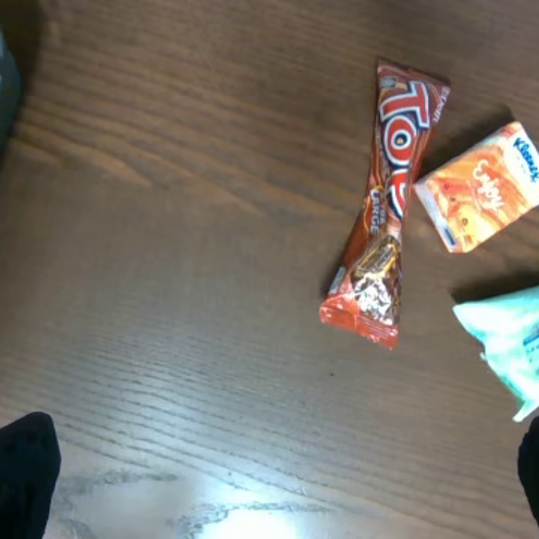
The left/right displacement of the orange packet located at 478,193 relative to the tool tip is 0.117m right.
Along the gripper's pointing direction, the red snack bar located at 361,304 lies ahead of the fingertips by 0.190m.
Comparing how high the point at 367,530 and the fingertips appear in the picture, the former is lower.
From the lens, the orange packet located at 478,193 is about 0.297m away.
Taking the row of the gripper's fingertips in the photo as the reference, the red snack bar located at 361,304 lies above it.
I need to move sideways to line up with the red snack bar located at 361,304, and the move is 0.046m right.
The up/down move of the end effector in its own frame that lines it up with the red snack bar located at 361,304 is 0.079m down.
